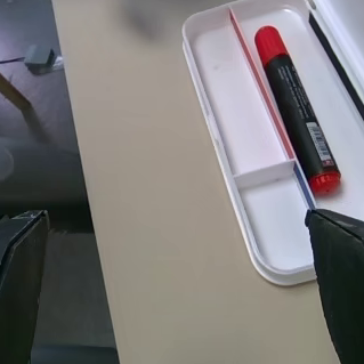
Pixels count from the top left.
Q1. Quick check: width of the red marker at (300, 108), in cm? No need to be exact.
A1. 2

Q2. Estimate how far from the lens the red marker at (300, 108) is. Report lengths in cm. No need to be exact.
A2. 27

